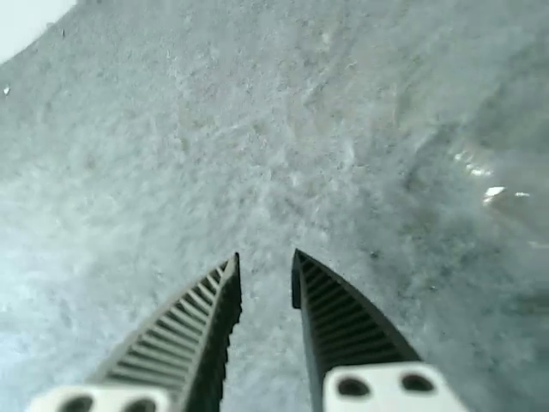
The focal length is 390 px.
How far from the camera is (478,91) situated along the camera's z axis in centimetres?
17.9

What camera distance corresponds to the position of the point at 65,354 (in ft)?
0.83

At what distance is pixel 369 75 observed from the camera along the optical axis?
20.6 centimetres

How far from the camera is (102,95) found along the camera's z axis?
1.004 ft

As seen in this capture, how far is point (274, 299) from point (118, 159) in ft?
0.52

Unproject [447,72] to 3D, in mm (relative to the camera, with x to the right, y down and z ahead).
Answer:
(84, -66, 188)

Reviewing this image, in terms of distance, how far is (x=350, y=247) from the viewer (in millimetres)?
187

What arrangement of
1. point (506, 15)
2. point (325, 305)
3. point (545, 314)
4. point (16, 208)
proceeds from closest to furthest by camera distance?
1. point (325, 305)
2. point (545, 314)
3. point (506, 15)
4. point (16, 208)

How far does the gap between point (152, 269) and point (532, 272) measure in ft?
0.64

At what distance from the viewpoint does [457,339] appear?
15.8cm

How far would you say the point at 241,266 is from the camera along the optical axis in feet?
0.69

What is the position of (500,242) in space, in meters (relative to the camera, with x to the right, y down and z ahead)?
(0.093, 0.014, 0.160)

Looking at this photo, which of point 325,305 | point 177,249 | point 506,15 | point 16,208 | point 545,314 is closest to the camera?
point 325,305

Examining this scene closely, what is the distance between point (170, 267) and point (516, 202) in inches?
7.15

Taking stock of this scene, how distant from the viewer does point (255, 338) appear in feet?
0.65

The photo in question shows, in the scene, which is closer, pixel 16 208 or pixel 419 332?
pixel 419 332

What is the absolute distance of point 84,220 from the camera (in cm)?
27.7

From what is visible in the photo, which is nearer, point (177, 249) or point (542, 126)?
point (542, 126)

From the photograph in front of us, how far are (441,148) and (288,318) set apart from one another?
0.11 meters

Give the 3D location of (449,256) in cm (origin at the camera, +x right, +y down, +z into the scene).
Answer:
(7.5, 2.0, 16.7)

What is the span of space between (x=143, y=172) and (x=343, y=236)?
0.15 metres

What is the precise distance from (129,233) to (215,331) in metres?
0.18

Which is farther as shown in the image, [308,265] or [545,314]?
[545,314]
